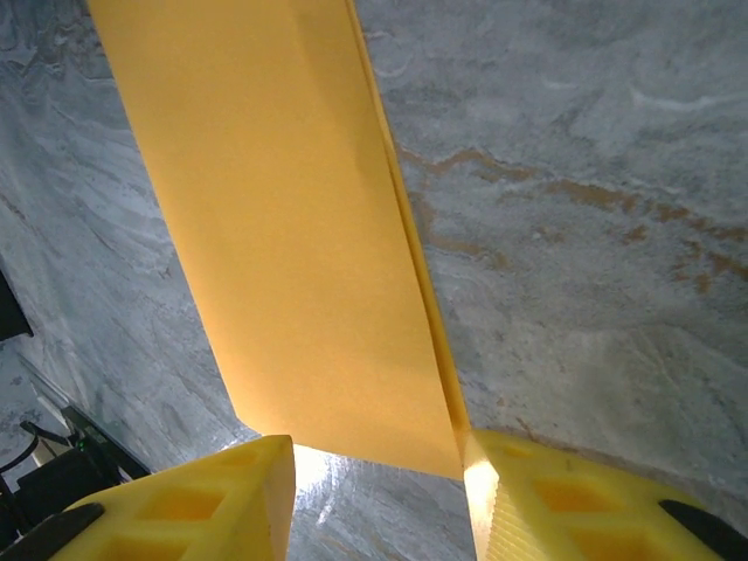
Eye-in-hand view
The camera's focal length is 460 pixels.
Prompt: how far is the orange-yellow paper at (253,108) away from the gripper tips
Options: 0.022m | 0.159m | 0.083m | 0.043m
Response: 0.083m

